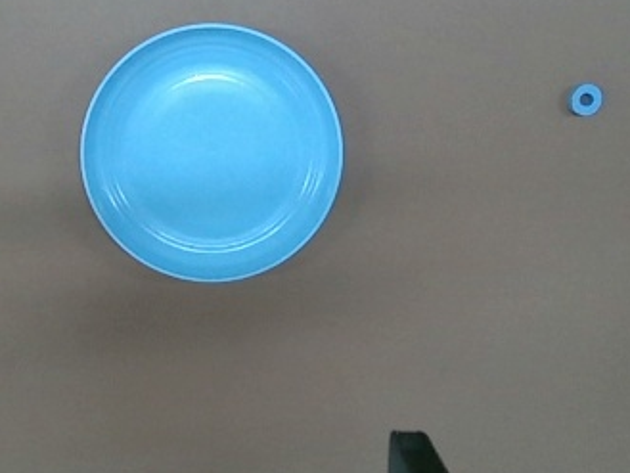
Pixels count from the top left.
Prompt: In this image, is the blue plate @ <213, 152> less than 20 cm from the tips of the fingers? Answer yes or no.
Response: no

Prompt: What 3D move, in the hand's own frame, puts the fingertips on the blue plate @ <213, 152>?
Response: right: 0.6 cm; up: 3.7 cm; forward: 41.8 cm

